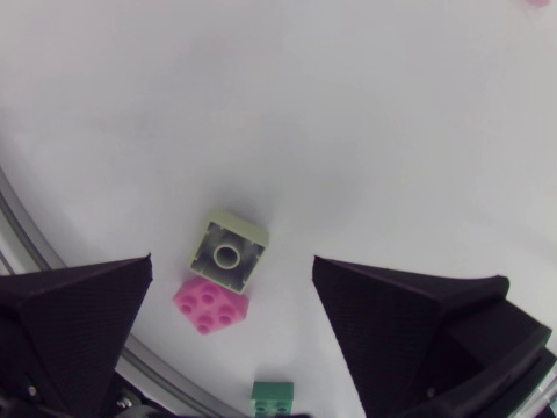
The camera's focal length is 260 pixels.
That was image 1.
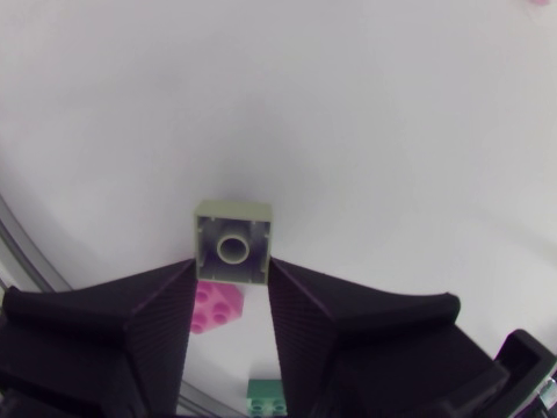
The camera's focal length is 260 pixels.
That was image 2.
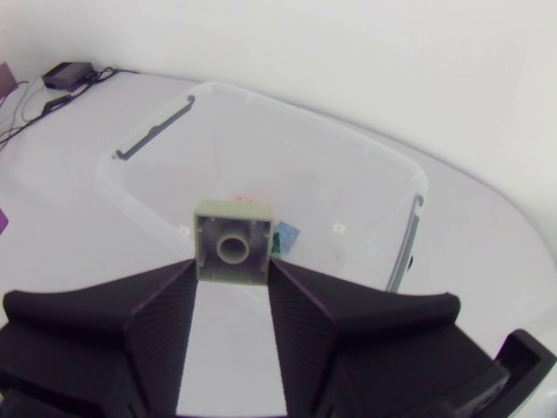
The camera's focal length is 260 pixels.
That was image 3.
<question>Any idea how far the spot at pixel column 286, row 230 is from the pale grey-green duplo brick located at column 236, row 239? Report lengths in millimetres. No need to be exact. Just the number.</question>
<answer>263</answer>
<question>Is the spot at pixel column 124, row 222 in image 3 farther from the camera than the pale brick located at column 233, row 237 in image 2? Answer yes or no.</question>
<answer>yes</answer>
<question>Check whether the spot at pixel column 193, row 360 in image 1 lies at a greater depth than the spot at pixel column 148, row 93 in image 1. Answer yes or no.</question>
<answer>yes</answer>
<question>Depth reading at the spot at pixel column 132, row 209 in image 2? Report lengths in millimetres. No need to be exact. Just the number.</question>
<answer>130</answer>
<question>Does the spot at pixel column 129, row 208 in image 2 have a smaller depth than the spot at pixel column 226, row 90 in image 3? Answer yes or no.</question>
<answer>yes</answer>
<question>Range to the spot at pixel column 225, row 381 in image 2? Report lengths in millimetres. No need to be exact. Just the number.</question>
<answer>172</answer>
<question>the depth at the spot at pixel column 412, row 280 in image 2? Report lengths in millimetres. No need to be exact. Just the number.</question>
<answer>151</answer>
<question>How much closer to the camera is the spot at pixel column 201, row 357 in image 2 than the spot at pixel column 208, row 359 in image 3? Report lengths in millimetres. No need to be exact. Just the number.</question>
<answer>115</answer>
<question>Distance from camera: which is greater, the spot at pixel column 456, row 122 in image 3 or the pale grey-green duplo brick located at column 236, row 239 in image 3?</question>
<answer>spot at pixel column 456, row 122 in image 3</answer>
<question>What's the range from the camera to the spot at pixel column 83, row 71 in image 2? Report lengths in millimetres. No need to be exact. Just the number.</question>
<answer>106</answer>
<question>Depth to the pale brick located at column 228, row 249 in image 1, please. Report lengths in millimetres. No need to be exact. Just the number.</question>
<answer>132</answer>
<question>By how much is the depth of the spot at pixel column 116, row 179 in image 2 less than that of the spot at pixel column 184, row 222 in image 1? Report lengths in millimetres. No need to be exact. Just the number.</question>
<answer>20</answer>
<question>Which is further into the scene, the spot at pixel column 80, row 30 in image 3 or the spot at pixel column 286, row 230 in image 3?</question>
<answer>spot at pixel column 80, row 30 in image 3</answer>
